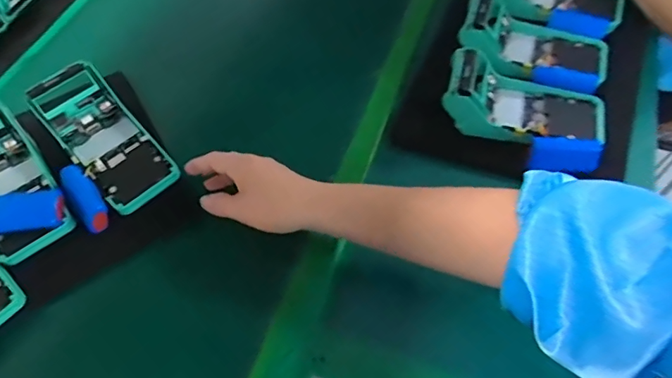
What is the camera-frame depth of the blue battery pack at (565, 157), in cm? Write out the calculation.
Edge pixels: (530, 151), (600, 157)
Real size parallel to the image plane ≈ 7.3 cm
Size in the image = √((600 − 530)² + (157 − 151)²) = 70 px
Focal length ≈ 470 px
Distance from the camera = focal length × real size ÷ size in the image = 470 × 7.3 ÷ 70 = 49.0 cm
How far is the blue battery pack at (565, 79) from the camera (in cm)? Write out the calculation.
Edge pixels: (532, 72), (598, 86)
Real size parallel to the image plane ≈ 7.6 cm
Size in the image = √((598 − 532)² + (86 − 72)²) = 67 px
Distance from the camera = focal length × real size ÷ size in the image = 470 × 7.6 ÷ 67 = 53.3 cm
